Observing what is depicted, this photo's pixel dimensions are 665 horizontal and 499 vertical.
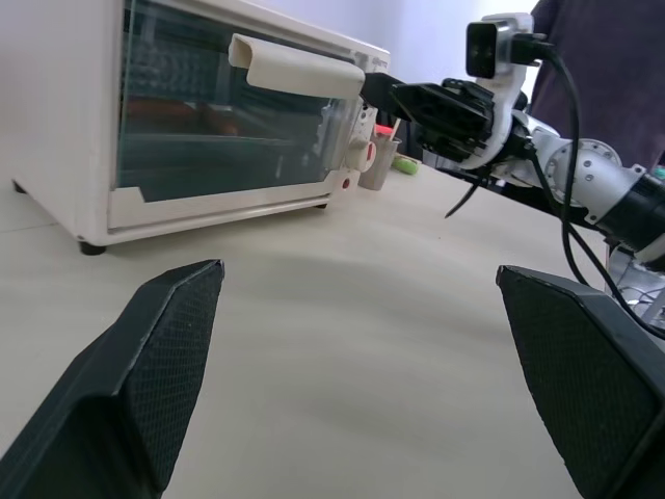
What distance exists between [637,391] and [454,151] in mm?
285

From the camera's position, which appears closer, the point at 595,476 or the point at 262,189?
the point at 595,476

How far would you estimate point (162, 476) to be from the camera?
0.07m

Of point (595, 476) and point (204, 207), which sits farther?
point (204, 207)

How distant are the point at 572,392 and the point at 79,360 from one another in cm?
8.2

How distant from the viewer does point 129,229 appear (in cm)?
29.1

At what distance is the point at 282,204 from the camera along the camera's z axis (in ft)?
1.33

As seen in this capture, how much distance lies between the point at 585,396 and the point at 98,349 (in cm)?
7.9

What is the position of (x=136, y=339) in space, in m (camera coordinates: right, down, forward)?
(-0.030, 0.014, 0.063)

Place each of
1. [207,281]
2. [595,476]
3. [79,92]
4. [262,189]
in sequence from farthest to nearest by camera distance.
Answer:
[262,189]
[79,92]
[207,281]
[595,476]

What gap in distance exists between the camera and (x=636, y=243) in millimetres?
311

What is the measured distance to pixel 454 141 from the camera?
31.5 cm

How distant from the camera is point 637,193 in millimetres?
302

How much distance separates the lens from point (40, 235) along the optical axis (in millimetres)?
310

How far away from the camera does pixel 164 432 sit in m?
0.07

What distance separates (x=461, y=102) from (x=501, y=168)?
0.253 ft

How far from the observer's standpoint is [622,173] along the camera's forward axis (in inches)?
12.15

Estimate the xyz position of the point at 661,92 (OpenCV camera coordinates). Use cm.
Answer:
(74.5, -36.1, 91.6)

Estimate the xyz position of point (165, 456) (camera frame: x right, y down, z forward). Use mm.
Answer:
(-28, 35, 68)

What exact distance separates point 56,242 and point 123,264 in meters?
0.06

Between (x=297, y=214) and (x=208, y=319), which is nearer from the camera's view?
(x=208, y=319)

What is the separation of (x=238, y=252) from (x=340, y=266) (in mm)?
93

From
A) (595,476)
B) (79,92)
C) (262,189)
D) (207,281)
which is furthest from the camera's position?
(262,189)
